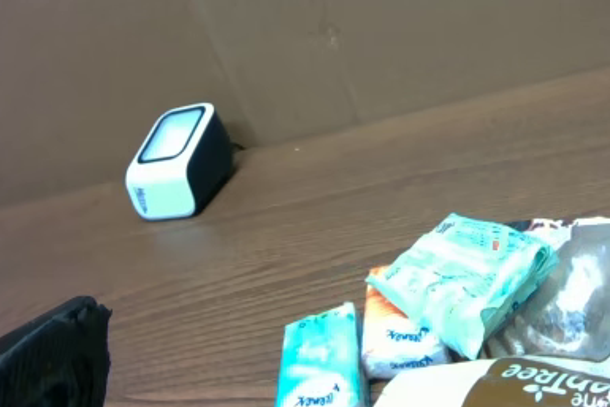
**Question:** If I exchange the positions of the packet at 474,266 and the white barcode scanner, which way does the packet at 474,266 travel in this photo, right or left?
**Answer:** Left.

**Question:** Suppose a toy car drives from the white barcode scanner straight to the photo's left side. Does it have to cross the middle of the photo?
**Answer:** No.

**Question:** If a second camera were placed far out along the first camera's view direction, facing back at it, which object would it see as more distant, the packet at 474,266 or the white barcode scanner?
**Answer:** The packet.

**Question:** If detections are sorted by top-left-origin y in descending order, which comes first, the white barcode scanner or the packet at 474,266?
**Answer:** The packet.

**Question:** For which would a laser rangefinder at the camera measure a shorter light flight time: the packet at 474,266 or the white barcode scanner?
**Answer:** The packet.

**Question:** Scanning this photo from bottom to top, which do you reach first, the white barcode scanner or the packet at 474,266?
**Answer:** The packet.

